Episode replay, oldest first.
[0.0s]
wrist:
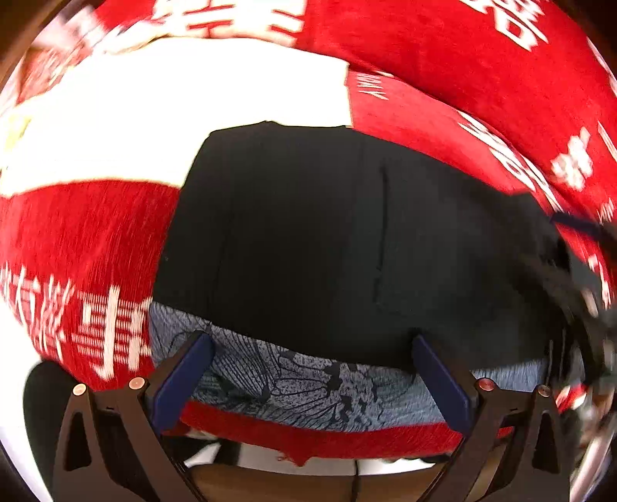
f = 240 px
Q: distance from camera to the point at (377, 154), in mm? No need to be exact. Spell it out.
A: one hundred forty-five millimetres
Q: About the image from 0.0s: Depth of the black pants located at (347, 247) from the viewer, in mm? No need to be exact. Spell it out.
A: one hundred twenty-three millimetres
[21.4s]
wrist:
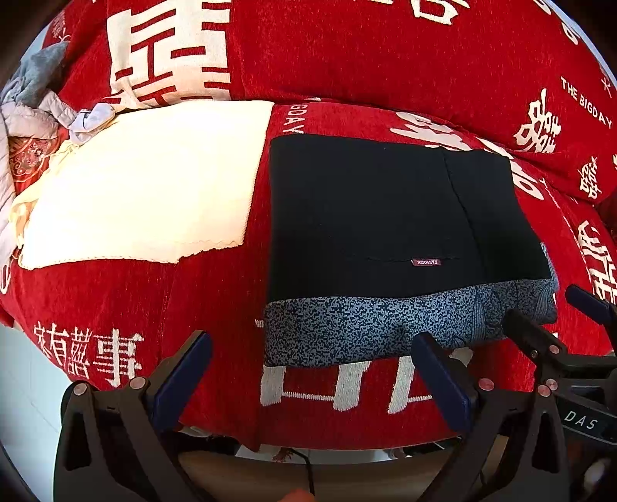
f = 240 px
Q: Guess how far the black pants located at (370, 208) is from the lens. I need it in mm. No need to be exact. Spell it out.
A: one hundred sixty-four millimetres
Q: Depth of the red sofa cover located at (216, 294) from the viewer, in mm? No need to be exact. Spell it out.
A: two hundred millimetres
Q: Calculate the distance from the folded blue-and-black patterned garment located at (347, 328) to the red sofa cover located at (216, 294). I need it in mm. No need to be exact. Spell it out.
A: one hundred twenty-nine millimetres
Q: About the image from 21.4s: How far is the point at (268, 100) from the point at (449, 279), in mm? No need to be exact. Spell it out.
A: four hundred forty millimetres
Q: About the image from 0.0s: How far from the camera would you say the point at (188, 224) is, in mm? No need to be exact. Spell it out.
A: one hundred twenty-three millimetres
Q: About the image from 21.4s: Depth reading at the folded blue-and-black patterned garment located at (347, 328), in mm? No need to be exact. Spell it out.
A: one hundred twenty-four millimetres
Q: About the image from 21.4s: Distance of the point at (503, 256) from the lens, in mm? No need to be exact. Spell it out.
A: one hundred forty-eight millimetres
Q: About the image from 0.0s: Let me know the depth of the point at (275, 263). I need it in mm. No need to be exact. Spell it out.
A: one hundred eighteen millimetres
